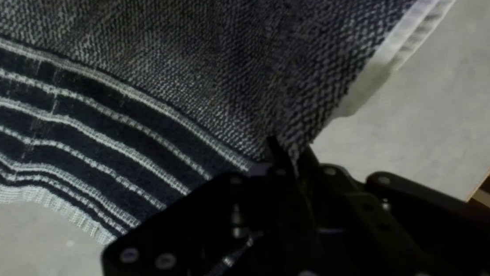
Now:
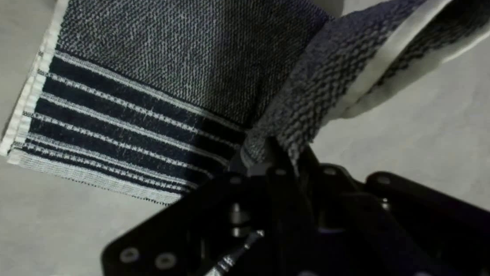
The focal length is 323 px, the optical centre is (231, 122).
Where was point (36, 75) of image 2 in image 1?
out of view
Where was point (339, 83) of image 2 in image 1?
moved
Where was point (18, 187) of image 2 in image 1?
out of view
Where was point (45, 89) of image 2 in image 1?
out of view
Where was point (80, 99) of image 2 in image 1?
out of view
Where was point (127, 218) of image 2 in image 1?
out of view
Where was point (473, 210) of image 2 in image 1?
on the gripper
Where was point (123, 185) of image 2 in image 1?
out of view
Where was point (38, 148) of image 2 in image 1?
out of view
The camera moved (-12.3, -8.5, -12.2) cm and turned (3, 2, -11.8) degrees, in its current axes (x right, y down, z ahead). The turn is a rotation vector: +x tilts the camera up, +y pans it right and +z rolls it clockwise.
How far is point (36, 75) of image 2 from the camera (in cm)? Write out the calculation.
Same point in image 1: out of view, so can't triangulate
Depth by eye ≈ 26.6 cm
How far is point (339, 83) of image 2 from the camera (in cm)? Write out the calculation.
Same point in image 1: it moved, so can't triangulate
Depth by eye ≈ 15.2 cm
